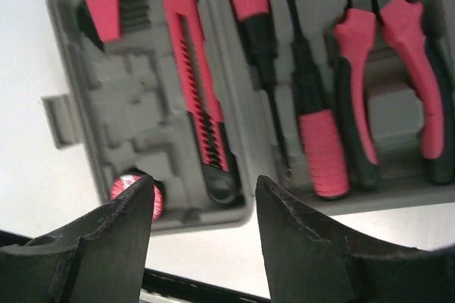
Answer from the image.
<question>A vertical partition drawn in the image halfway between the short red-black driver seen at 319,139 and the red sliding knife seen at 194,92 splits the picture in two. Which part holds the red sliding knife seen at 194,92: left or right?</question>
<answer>Left.</answer>
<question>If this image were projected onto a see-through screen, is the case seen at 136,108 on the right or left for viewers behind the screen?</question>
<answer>Right.</answer>
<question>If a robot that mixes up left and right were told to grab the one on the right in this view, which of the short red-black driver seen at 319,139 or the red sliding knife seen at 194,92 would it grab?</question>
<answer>The red sliding knife.</answer>
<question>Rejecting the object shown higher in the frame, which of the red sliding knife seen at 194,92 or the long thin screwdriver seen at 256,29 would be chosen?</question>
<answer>The red sliding knife.</answer>
